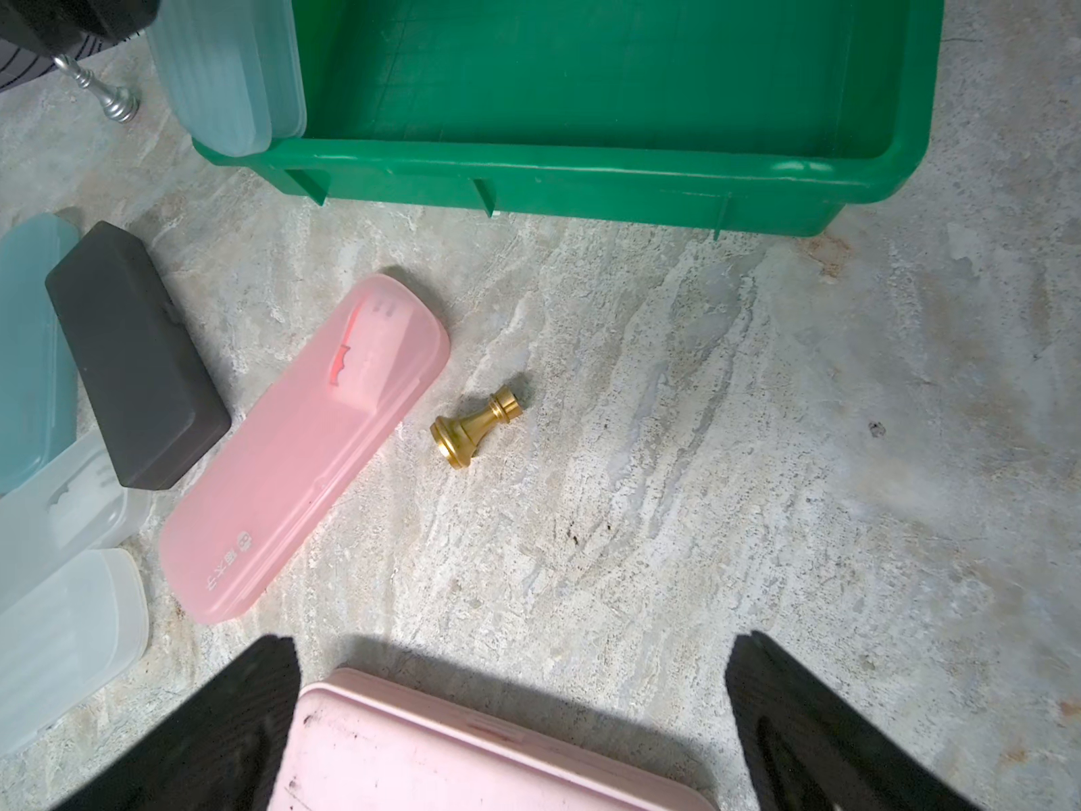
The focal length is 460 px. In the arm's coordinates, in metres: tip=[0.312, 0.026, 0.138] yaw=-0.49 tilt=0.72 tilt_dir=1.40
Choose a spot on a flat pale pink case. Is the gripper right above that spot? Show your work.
Flat pale pink case: pixel (477, 759)
Spot straight below the gripper: (576, 572)
Offset right in the image ≈ -0.042 m
Offset up in the image ≈ -0.069 m
Image right, in the arm's axes = (cos(yaw), sin(yaw)) = (cos(-0.49), sin(-0.49)) = (0.882, -0.471)
Image up, in the arm's axes = (-sin(yaw), cos(yaw)) = (0.471, 0.882)
Move = offset right × image right + offset up × image up = -0.042 × (0.882, -0.471) + (-0.069) × (0.471, 0.882) = (-0.070, -0.041) m
Target = tip + move = (0.312, 0.026) + (-0.070, -0.041) = (0.242, -0.015) m
Length of the move = √((-0.070)² + (-0.041)²) = 0.081 m
Lined up (within 0.02 m)? 0.081 ≥ 0.02, so no
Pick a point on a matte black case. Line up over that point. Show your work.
Matte black case: pixel (132, 352)
Spot straight below the gripper: (576, 572)
Offset right in the image ≈ -0.284 m
Offset up in the image ≈ 0.120 m
Image right, in the arm's axes = (cos(yaw), sin(yaw)) = (cos(-0.49), sin(-0.49)) = (0.882, -0.471)
Image up, in the arm's axes = (-sin(yaw), cos(yaw)) = (0.471, 0.882)
Move = offset right × image right + offset up × image up = -0.284 × (0.882, -0.471) + 0.120 × (0.471, 0.882) = (-0.194, 0.240) m
Target = tip + move = (0.312, 0.026) + (-0.194, 0.240) = (0.118, 0.266) m
Length of the move = √((-0.194)² + 0.240²) = 0.309 m
Lined up already (within 0.02 m)? 0.309 ≥ 0.02, so no
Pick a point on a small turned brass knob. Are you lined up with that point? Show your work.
Small turned brass knob: pixel (473, 428)
Spot straight below the gripper: (576, 572)
Offset right in the image ≈ -0.048 m
Offset up in the image ≈ 0.065 m
Image right, in the arm's axes = (cos(yaw), sin(yaw)) = (cos(-0.49), sin(-0.49)) = (0.882, -0.471)
Image up, in the arm's axes = (-sin(yaw), cos(yaw)) = (0.471, 0.882)
Move = offset right × image right + offset up × image up = -0.048 × (0.882, -0.471) + 0.065 × (0.471, 0.882) = (-0.012, 0.080) m
Target = tip + move = (0.312, 0.026) + (-0.012, 0.080) = (0.300, 0.106) m
Length of the move = √((-0.012)² + 0.080²) = 0.081 m
Lined up (within 0.02 m)? 0.081 ≥ 0.02, so no
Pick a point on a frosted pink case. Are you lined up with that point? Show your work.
Frosted pink case: pixel (301, 450)
Spot straight below the gripper: (576, 572)
Offset right in the image ≈ -0.152 m
Offset up in the image ≈ 0.057 m
Image right, in the arm's axes = (cos(yaw), sin(yaw)) = (cos(-0.49), sin(-0.49)) = (0.882, -0.471)
Image up, in the arm's axes = (-sin(yaw), cos(yaw)) = (0.471, 0.882)
Move = offset right × image right + offset up × image up = -0.152 × (0.882, -0.471) + 0.057 × (0.471, 0.882) = (-0.107, 0.122) m
Target = tip + move = (0.312, 0.026) + (-0.107, 0.122) = (0.205, 0.148) m
Length of the move = √((-0.107)² + 0.122²) = 0.162 m
Lined up (within 0.02 m)? 0.162 ≥ 0.02, so no
